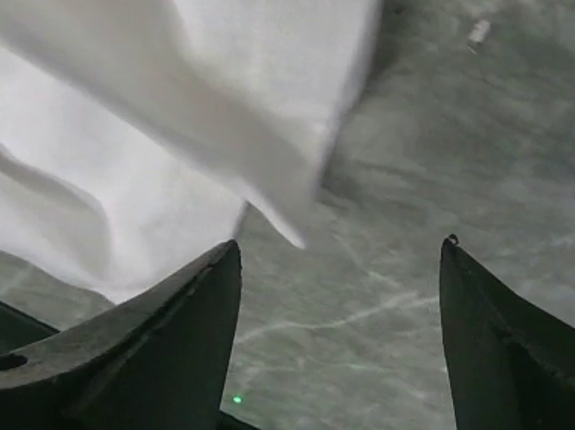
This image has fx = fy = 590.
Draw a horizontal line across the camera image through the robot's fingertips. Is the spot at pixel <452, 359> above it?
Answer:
no
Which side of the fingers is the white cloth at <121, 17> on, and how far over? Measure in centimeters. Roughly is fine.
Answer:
6 to the left
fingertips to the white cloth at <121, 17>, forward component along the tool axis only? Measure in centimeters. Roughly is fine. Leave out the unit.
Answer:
7
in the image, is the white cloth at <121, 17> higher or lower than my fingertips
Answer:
higher
